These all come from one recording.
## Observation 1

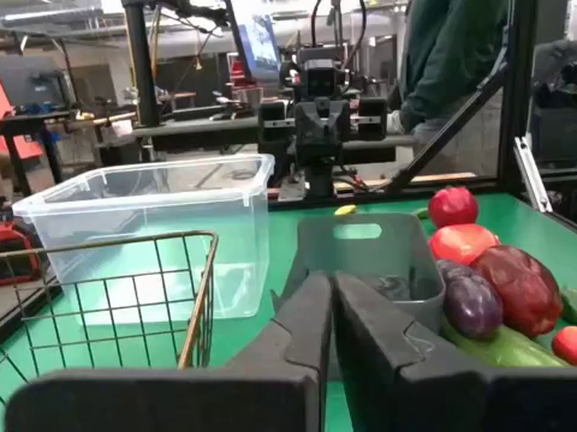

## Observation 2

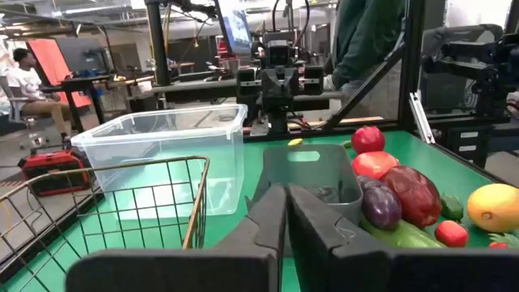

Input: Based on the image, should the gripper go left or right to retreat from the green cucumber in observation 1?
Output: Left
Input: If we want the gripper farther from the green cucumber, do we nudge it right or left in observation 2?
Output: Left
